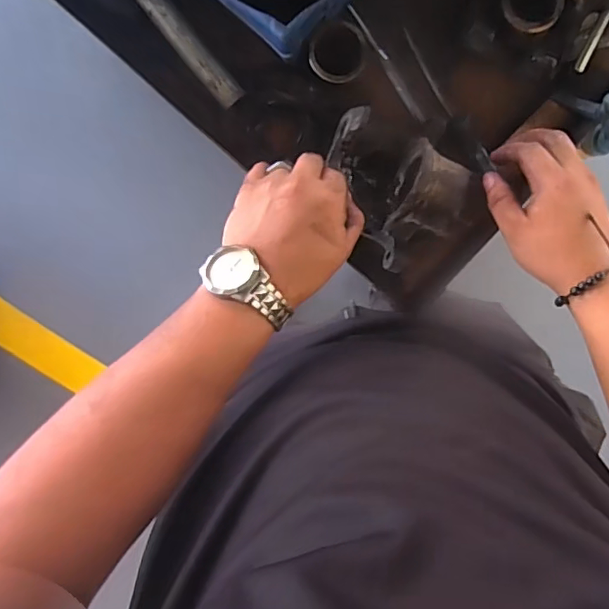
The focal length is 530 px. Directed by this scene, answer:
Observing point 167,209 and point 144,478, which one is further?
point 167,209

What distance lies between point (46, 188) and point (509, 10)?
49.09 inches

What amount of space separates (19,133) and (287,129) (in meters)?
1.057

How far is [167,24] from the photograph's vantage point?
450 mm

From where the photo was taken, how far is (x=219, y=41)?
1.532 feet

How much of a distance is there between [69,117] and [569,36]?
121.0 centimetres

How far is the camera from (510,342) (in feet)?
1.714

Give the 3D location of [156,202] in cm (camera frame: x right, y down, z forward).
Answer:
(-40.6, -29.0, 149.1)

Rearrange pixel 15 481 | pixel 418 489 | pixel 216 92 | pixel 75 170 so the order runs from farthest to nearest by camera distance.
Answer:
pixel 75 170, pixel 216 92, pixel 15 481, pixel 418 489

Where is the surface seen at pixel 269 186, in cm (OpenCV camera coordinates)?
(-2.4, -8.5, 37.4)

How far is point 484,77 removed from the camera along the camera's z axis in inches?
19.11

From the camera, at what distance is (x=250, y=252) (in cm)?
36.7

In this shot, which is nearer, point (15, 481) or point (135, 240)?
point (15, 481)

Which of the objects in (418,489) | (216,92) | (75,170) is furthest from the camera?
(75,170)

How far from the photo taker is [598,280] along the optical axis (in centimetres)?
36.8

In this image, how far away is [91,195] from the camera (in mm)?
1420

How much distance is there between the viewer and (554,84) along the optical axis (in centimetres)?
48.1

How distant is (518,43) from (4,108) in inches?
47.25

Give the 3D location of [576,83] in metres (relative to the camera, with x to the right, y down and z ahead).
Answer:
(0.258, -0.210, 0.470)

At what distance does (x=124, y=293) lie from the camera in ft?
5.053

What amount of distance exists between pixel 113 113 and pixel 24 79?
7.82 inches

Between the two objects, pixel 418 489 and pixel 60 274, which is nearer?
pixel 418 489

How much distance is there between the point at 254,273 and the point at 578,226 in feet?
0.780
